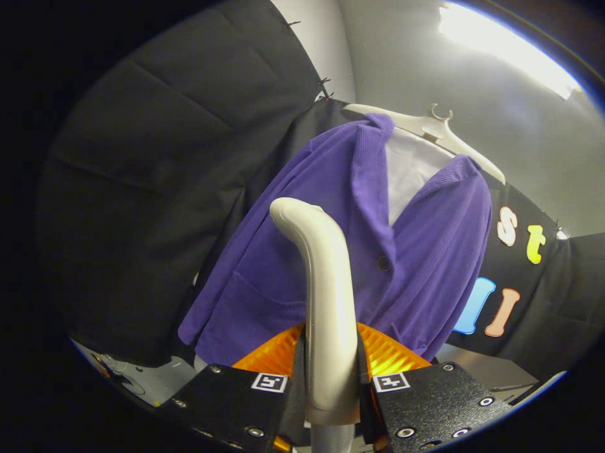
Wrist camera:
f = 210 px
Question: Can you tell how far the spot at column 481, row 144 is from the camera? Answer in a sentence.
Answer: Looking through the camera, the spot at column 481, row 144 is about 180.7 centimetres away.

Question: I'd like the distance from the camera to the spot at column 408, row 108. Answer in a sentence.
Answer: From where the picture was taken, the spot at column 408, row 108 is about 223.9 centimetres away.

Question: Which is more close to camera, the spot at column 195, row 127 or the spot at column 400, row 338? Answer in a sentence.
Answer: Comparing the spot at column 195, row 127 and the spot at column 400, row 338, the smaller distance from the camera belongs to the spot at column 400, row 338.

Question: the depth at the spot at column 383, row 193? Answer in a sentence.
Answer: The spot at column 383, row 193 sits 27.6 centimetres from the camera.

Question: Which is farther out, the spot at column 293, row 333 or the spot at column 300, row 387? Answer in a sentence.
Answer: Between the spot at column 293, row 333 and the spot at column 300, row 387, the more distant from the lens is the spot at column 293, row 333.

